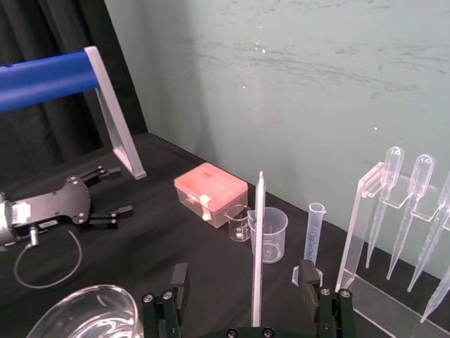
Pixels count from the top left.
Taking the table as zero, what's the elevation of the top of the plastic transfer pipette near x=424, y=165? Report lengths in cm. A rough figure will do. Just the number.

22

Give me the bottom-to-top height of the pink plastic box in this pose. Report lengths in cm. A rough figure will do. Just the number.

5

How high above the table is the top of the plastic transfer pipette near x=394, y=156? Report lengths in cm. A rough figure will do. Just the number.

22

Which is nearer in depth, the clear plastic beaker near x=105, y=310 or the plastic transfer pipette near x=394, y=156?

plastic transfer pipette

